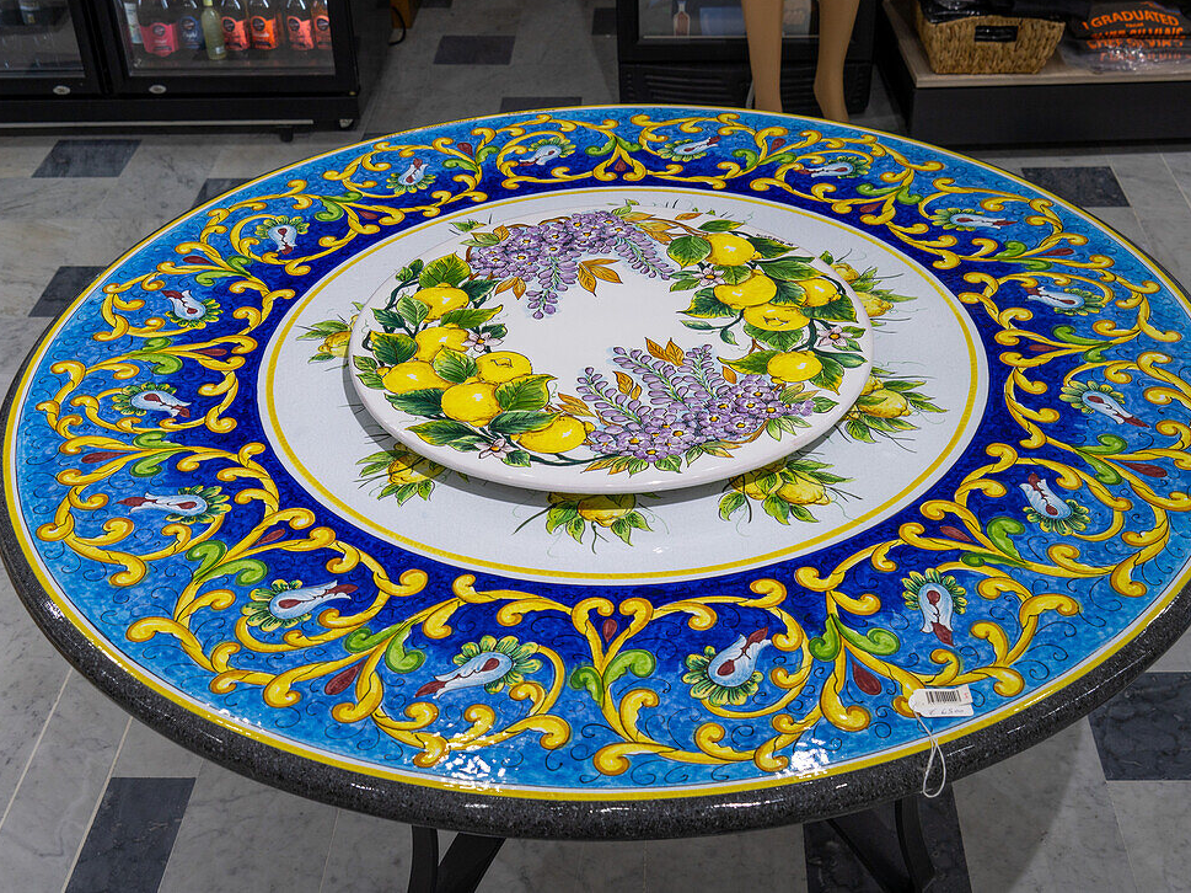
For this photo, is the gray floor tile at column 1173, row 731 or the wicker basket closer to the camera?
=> the gray floor tile
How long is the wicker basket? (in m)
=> roughly 0.31 m
